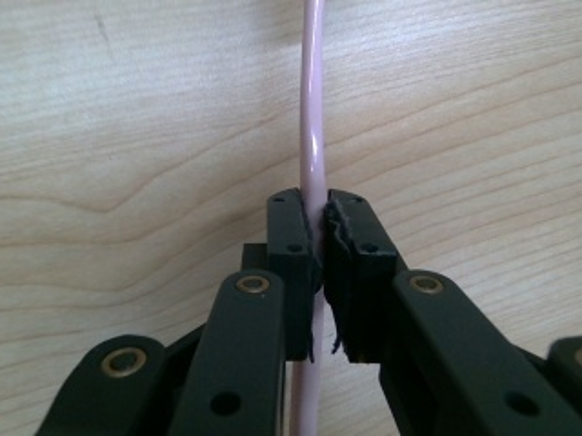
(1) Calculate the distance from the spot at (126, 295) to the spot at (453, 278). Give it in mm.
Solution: Approximately 112 millimetres.
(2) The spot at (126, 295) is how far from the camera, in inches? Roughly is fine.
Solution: About 5 inches from the camera.
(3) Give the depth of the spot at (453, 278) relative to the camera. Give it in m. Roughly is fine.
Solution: 0.14 metres, roughly.
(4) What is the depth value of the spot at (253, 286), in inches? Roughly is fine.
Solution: It's about 3 inches away.
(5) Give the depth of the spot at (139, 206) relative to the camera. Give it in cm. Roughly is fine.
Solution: The spot at (139, 206) sits about 12 centimetres away.
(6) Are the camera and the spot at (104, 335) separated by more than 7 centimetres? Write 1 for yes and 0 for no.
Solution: 1
